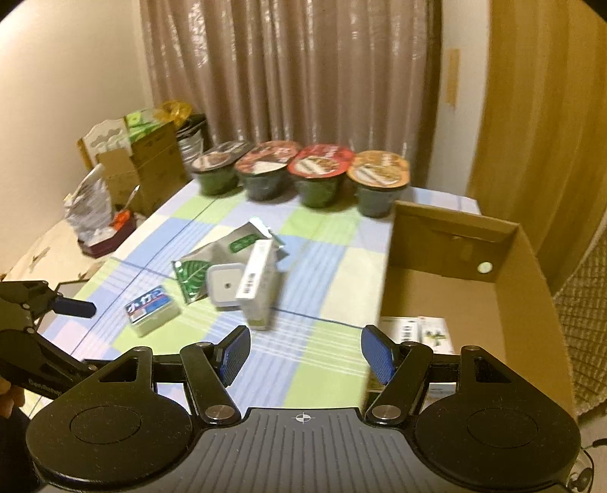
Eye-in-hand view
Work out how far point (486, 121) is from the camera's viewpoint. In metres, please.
Its depth is about 0.496 metres.
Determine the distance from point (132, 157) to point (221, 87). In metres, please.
They're about 0.750 metres apart.
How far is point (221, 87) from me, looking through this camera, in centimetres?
Looks like 141.1 centimetres.
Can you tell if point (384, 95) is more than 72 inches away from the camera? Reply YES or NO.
NO
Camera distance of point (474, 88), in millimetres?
Somewhere near 533 millimetres.
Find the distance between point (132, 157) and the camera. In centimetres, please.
102.9 centimetres, roughly.
